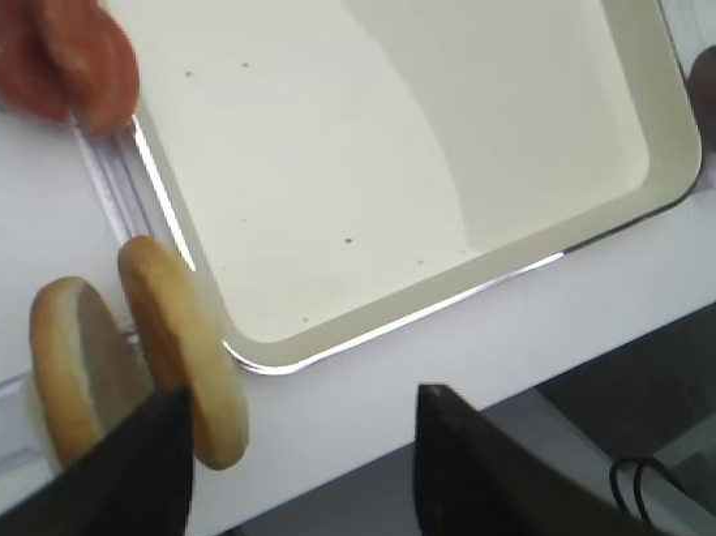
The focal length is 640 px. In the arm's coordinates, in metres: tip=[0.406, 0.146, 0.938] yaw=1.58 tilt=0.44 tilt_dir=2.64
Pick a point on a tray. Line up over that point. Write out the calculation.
Tray: at (360, 162)
Going straight down, the gripper lands at: (215, 347)
Error right in the image ≈ 0.066 m
Error up in the image ≈ 0.083 m
Image right, in the arm's axes = (cos(yaw), sin(yaw)) = (cos(1.58), sin(1.58)) = (-0.009, 1.000)
Image up, in the arm's axes = (-sin(yaw), cos(yaw)) = (-1.000, -0.009)
Move = error right × image right + error up × image up = 0.066 × (-0.009, 1.000) + 0.083 × (-1.000, -0.009) = (-0.084, 0.065) m
Goal = tip + move = (0.406, 0.146) + (-0.084, 0.065) = (0.322, 0.211) m
Distance to move = √((-0.084)² + 0.065²) = 0.106 m
Lined up to begin with (within 0.02 m)? 0.106 ≥ 0.02, so no
